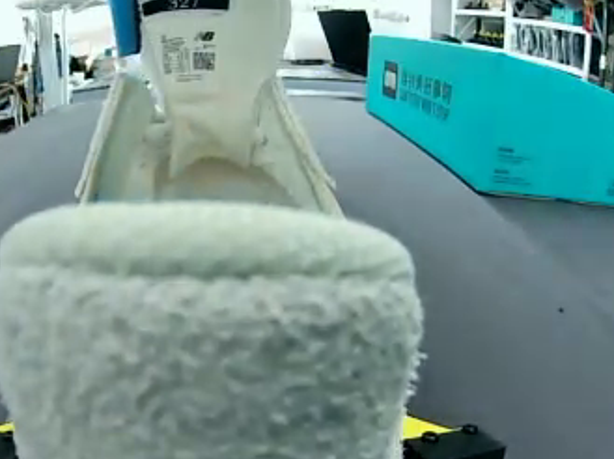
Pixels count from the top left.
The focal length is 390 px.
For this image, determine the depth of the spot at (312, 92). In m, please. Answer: 0.832
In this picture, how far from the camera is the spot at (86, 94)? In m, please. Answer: 1.030
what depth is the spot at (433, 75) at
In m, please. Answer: 0.431
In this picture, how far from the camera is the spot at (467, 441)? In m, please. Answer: 0.072
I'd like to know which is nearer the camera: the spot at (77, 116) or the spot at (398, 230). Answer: spot at (398, 230)
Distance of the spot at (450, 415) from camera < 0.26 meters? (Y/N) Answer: Y
